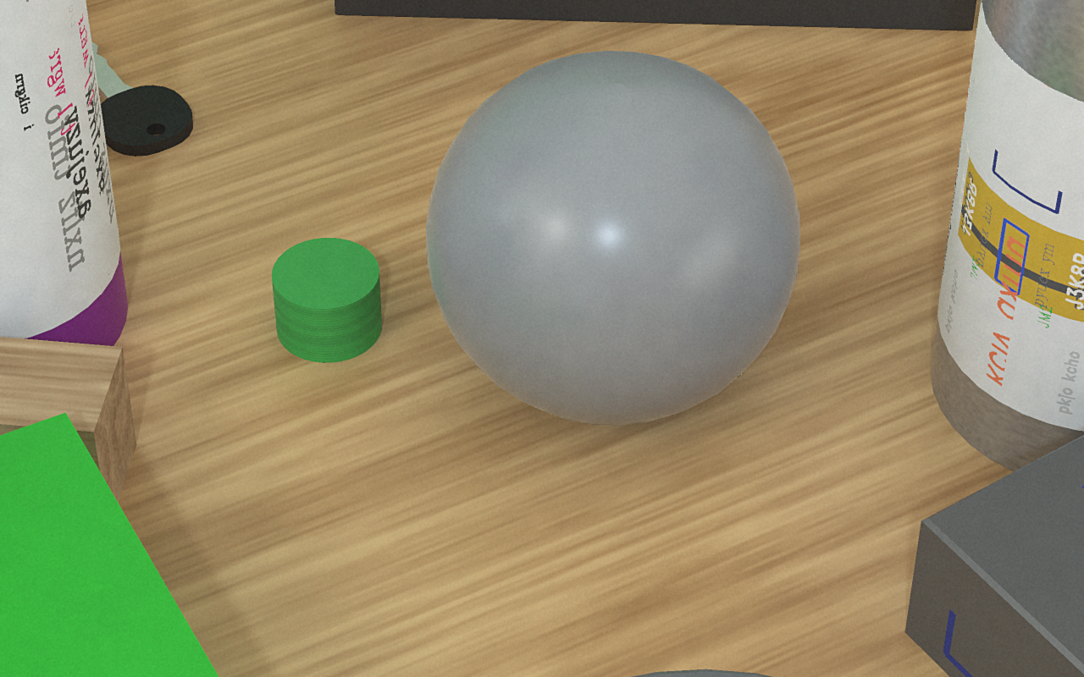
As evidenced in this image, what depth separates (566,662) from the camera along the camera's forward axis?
455mm

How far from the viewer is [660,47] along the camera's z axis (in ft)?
1.911

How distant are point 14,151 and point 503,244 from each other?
0.087 m

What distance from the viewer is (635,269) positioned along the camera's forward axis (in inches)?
17.74

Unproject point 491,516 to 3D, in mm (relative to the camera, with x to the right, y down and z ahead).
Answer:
(-9, 32, 480)

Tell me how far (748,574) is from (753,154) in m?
0.074

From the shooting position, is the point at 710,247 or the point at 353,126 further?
the point at 353,126

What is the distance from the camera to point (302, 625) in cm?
46.1

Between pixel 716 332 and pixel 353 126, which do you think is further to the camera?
pixel 353 126

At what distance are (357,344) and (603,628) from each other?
0.082 meters

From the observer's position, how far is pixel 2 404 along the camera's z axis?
46.5 cm

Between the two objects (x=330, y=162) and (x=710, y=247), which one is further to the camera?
(x=330, y=162)

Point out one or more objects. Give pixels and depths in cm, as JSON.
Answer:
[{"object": "ball", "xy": [613, 237], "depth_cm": 45.0}, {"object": "key", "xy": [140, 114], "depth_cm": 56.0}]

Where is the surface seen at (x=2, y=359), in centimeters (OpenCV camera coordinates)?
(-9.6, 0.4, 47.4)

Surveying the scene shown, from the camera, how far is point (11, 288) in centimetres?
48.3

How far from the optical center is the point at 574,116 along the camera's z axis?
1.500ft

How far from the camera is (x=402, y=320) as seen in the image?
51.8cm

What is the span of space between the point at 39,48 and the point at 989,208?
165 mm
